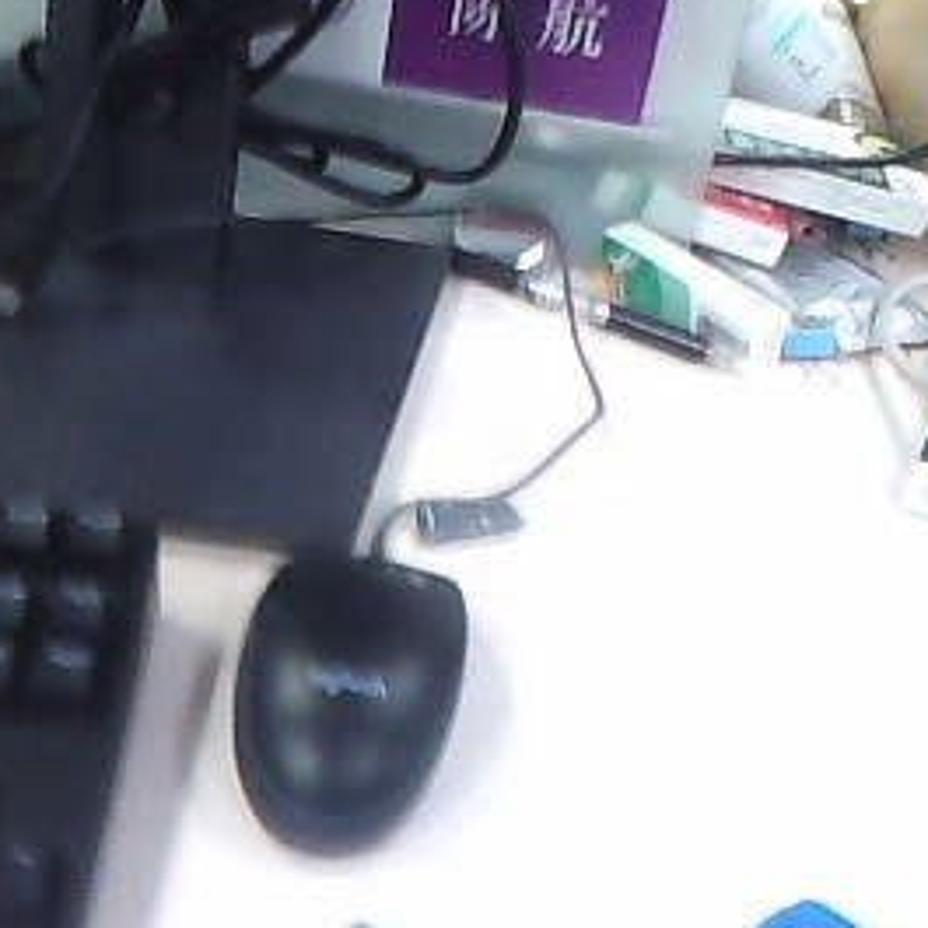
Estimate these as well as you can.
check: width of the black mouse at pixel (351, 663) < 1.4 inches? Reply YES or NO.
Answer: NO.
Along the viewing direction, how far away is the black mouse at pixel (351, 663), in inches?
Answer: 16.7 inches.
